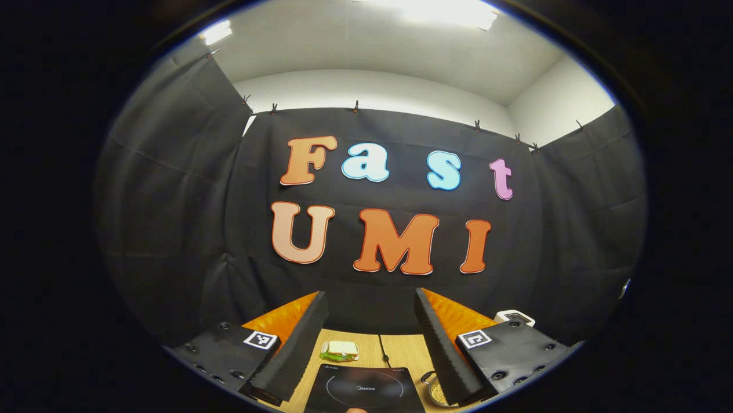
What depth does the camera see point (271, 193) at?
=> 83.6 cm
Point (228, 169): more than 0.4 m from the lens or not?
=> yep
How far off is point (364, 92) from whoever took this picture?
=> 146.6 cm
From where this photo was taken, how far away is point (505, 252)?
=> 67.7 cm
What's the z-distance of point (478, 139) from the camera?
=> 88.4 cm
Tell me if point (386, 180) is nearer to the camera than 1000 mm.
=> yep
